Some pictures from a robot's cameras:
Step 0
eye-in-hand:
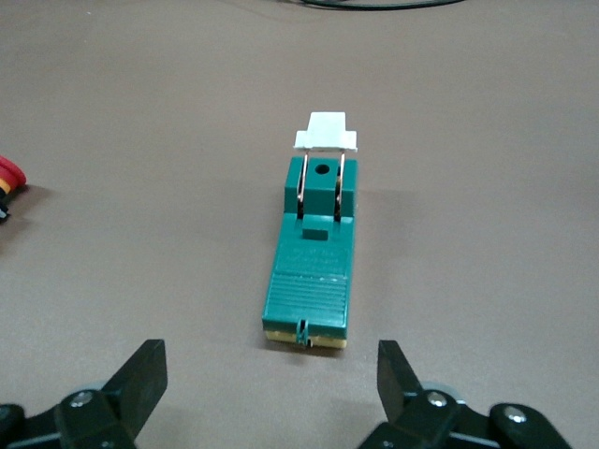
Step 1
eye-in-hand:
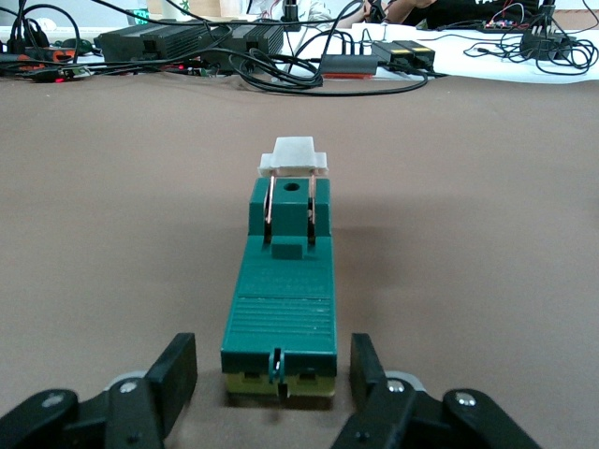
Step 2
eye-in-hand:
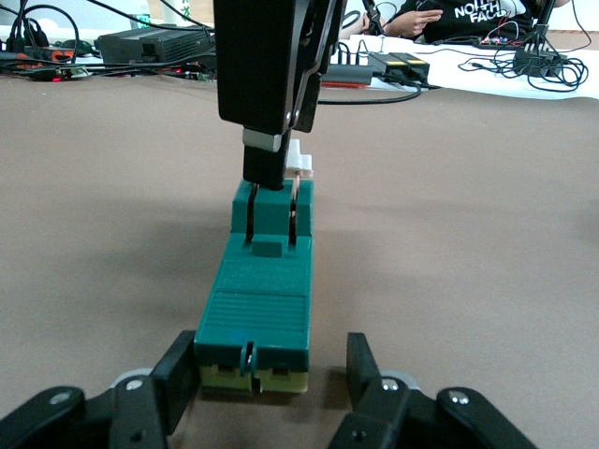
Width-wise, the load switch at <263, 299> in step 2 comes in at 4.2 cm.
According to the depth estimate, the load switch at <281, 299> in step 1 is 15.1 cm from the camera.
